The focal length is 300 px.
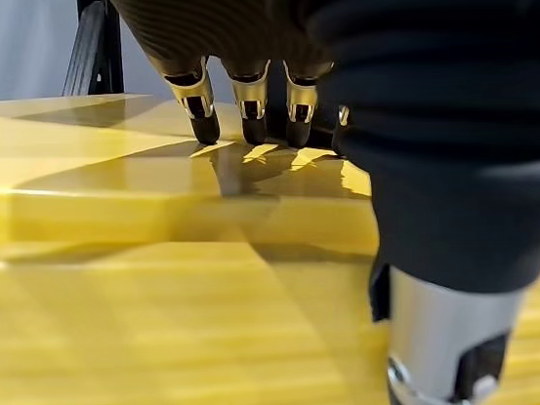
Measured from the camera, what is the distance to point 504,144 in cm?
4.9

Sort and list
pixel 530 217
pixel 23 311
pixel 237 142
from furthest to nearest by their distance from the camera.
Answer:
pixel 237 142 > pixel 23 311 > pixel 530 217

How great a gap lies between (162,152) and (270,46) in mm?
66

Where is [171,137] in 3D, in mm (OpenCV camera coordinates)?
(-56, -37, 175)

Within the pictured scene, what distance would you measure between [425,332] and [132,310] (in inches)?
2.72

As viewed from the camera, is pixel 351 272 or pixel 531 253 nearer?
pixel 531 253

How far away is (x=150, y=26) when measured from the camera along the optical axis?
0.281ft

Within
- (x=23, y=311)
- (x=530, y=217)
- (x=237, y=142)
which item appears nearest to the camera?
(x=530, y=217)

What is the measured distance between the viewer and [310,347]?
0.282 feet

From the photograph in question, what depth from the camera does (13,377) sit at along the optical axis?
74mm

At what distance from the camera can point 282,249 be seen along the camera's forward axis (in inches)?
3.40

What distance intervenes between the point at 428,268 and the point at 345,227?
0.032 metres

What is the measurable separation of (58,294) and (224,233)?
0.138 ft

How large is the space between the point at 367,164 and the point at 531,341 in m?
0.097

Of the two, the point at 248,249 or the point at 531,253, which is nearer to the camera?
the point at 531,253

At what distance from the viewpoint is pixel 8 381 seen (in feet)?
0.243

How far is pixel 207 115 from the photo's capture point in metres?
0.157

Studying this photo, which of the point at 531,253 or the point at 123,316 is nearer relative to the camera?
the point at 531,253

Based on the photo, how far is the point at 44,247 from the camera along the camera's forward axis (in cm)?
7.6

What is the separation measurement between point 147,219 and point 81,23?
57.2cm

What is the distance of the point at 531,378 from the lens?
0.105m

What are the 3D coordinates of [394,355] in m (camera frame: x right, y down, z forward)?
(0.031, 0.038, 0.074)

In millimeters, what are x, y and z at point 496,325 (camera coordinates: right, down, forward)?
(46, 25, 61)
